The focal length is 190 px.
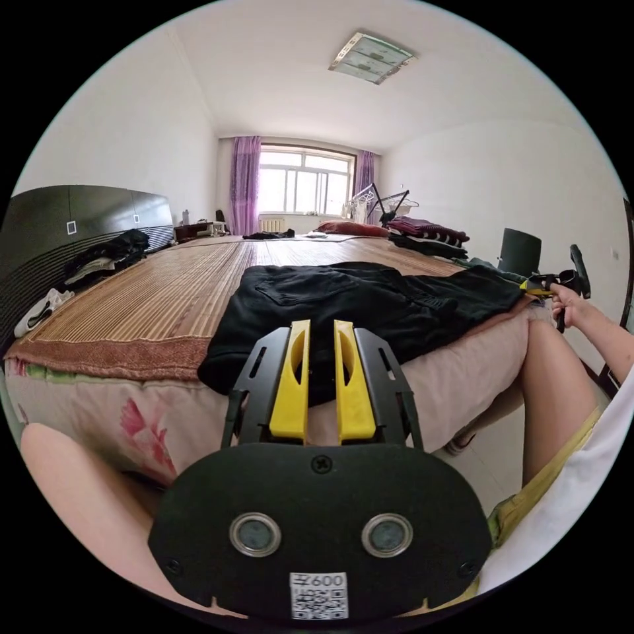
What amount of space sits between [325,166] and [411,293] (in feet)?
19.759

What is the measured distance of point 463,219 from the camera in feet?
8.493

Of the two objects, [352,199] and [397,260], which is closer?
[397,260]

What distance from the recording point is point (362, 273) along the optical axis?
0.425 metres

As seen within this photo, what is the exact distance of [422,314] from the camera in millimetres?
307

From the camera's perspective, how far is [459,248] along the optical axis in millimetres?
1087

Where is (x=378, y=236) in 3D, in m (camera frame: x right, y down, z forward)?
(0.710, -1.090, 2.095)

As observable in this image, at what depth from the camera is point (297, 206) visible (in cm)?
480.3

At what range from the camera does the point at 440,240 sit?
3.437 ft

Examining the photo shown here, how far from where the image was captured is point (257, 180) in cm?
398.0

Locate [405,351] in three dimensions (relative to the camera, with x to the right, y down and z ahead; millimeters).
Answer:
(120, 37, 247)

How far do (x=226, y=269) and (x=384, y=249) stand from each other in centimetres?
95.0

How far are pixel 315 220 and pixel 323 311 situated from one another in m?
5.665

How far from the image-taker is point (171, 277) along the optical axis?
0.520 metres

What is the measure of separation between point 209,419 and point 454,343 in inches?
15.54

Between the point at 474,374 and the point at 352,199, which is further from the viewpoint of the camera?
the point at 352,199

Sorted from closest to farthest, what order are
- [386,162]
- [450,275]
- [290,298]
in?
1. [290,298]
2. [450,275]
3. [386,162]

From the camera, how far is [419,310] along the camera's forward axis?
0.319 m

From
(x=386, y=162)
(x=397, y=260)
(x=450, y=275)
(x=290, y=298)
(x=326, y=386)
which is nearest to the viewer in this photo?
(x=326, y=386)

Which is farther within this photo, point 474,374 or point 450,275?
point 450,275

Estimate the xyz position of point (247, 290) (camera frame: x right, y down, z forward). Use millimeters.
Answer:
(-135, -63, 323)

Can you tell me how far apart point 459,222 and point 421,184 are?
4.792 feet

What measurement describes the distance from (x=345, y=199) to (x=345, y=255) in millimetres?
5347
